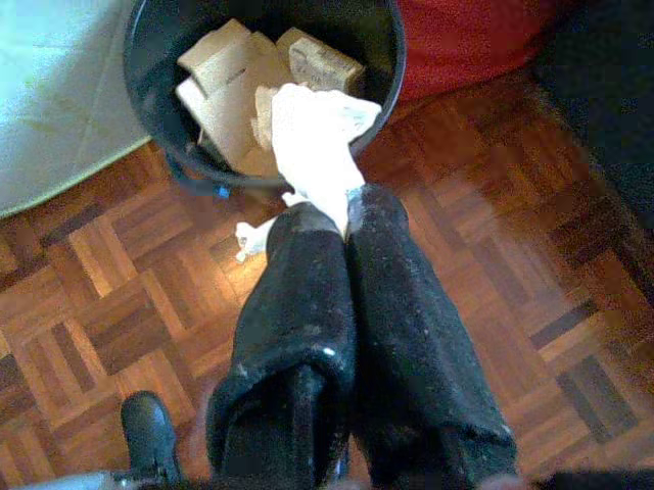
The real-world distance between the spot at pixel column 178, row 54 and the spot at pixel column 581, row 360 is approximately 76 centimetres.
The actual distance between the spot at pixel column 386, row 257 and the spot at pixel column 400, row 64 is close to 42 centimetres.
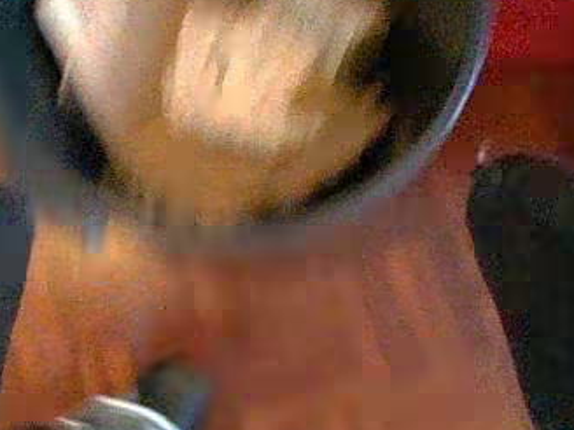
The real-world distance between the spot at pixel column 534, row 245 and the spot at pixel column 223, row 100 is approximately 45 centimetres.
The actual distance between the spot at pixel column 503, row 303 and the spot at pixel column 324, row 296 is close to 57 centimetres.
